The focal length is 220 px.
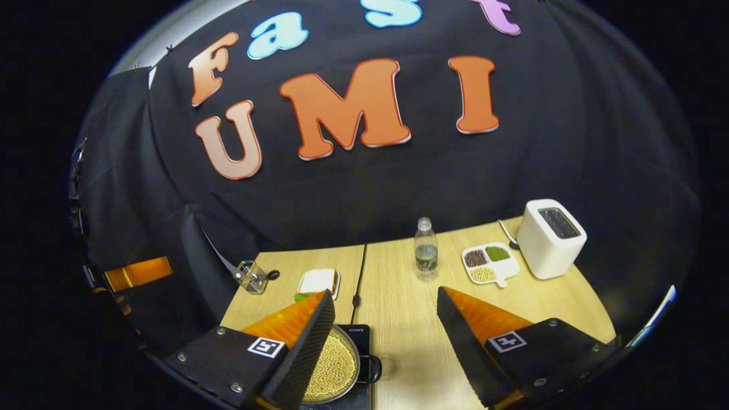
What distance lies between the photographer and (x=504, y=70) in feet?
1.496

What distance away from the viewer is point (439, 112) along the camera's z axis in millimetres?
570

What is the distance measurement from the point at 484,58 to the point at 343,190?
2.313 ft

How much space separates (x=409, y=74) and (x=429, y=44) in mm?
148

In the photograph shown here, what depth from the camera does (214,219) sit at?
812 millimetres

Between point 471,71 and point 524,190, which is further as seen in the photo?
point 524,190

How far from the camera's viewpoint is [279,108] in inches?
22.20

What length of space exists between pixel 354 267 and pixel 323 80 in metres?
0.629

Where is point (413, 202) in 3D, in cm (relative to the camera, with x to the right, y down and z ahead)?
(17.3, -1.2, 73.5)

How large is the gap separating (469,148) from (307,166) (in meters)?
0.540

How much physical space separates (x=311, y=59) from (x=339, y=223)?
2.130ft

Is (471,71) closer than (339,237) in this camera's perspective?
Yes

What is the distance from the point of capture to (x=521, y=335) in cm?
5.4

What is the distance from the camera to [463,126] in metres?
0.574

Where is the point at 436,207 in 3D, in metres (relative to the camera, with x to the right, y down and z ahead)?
(0.262, 0.011, 0.748)

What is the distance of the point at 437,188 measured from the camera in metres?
0.707

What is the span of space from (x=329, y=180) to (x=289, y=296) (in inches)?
17.06

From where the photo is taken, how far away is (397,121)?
589mm

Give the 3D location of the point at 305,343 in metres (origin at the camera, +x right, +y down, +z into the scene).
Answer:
(-0.029, 0.073, 0.077)

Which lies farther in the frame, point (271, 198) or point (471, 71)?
point (271, 198)

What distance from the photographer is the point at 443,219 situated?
776 mm
